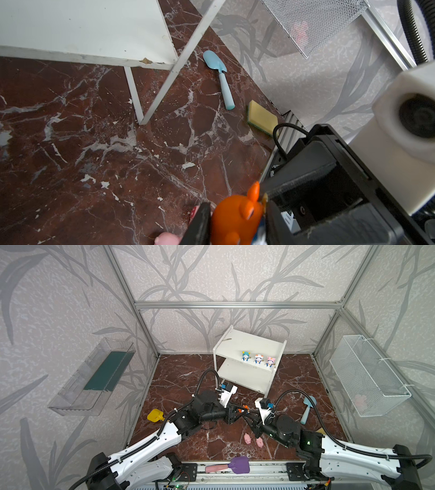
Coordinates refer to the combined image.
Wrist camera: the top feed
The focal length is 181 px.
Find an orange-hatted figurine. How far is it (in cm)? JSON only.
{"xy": [233, 228], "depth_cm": 7.8}
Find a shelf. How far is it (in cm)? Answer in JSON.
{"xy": [65, 5], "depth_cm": 17.7}
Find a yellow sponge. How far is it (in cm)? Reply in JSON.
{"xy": [260, 116], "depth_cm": 55.1}
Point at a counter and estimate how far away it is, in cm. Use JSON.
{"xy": [65, 145], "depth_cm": 25.5}
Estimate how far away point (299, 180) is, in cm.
11.6
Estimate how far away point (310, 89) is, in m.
0.668
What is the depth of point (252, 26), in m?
0.665
